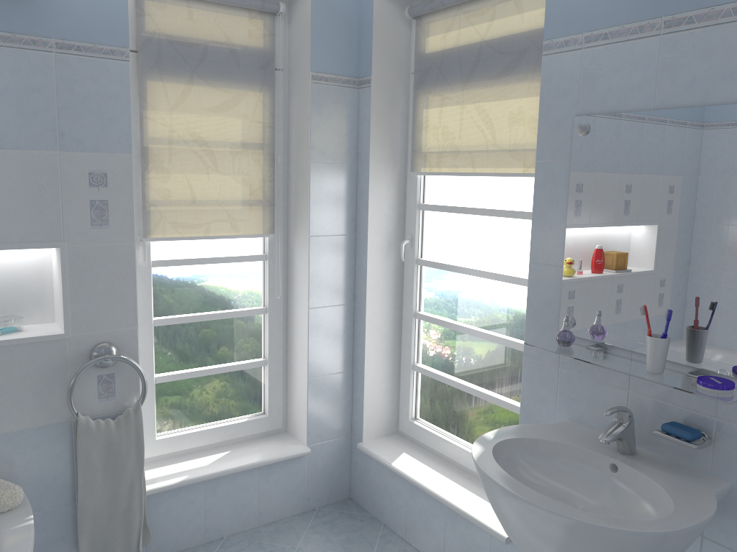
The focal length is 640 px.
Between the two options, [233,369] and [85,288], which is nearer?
[85,288]

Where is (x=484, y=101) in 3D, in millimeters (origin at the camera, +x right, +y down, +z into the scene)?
(458, -687, 2514)

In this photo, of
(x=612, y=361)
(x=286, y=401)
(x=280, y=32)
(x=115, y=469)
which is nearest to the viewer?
(x=612, y=361)

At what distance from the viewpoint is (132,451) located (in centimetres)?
247

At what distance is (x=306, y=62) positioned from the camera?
9.15 feet

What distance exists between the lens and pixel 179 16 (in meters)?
2.59

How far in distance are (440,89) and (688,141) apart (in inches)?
49.4

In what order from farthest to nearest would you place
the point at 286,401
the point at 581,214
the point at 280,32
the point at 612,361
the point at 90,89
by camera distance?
the point at 286,401 → the point at 280,32 → the point at 90,89 → the point at 581,214 → the point at 612,361

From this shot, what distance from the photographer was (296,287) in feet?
9.86

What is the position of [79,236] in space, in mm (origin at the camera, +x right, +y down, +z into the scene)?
(-1055, -143, 2329)

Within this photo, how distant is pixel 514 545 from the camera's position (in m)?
2.30

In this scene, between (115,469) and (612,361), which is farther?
(115,469)

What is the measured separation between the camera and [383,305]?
3043 millimetres

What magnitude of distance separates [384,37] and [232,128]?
0.79 metres

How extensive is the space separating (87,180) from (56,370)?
71 centimetres

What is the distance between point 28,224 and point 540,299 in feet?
5.85

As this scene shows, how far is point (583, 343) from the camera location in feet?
6.55

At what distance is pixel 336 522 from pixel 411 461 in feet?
1.56

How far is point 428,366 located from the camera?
117 inches

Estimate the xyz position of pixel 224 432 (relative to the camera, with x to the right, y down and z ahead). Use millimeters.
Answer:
(-673, 730, 2978)

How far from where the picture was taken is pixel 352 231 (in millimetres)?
3002

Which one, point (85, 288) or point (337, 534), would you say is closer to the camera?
point (85, 288)

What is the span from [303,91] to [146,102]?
2.19 ft
